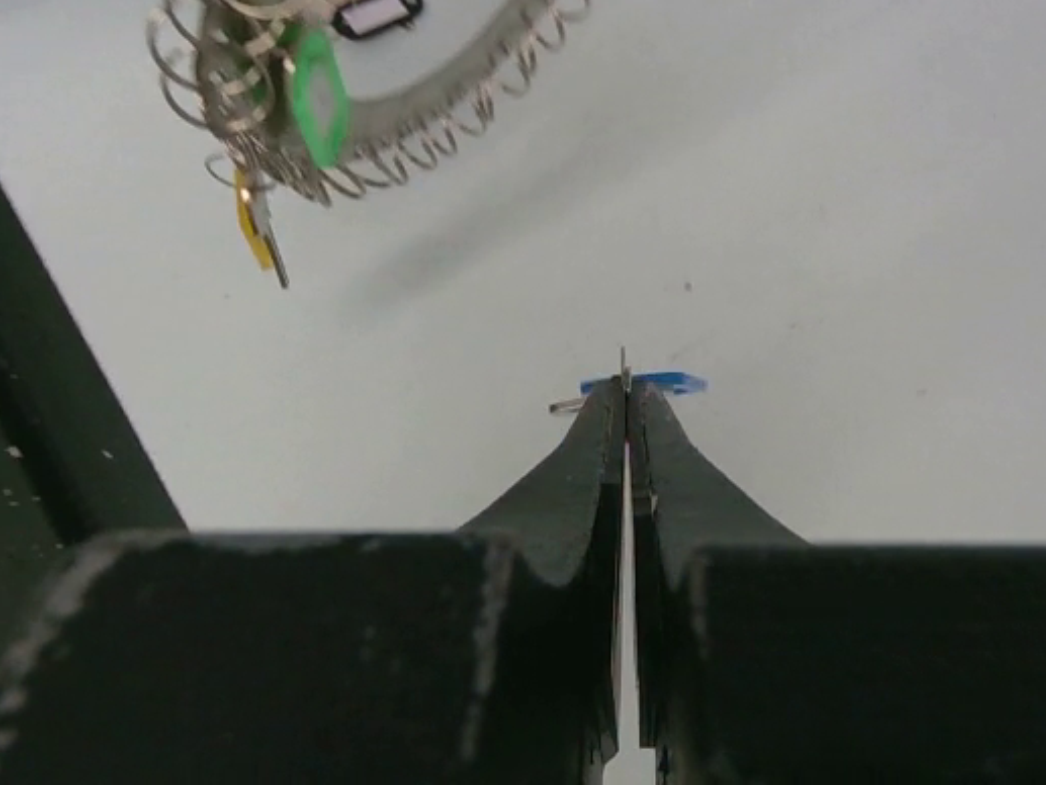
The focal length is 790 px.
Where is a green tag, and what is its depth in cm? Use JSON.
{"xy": [316, 92], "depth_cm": 18.8}
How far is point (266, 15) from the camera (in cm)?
16.8
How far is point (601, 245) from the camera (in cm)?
39.4
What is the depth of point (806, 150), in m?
0.428
